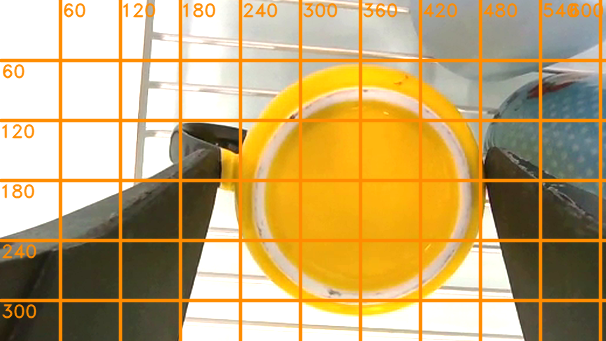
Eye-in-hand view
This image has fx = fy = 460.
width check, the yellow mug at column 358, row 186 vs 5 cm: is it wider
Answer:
yes
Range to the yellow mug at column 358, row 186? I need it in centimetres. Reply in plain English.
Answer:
From the viewpoint of this photo, the yellow mug at column 358, row 186 is 14.4 cm away.
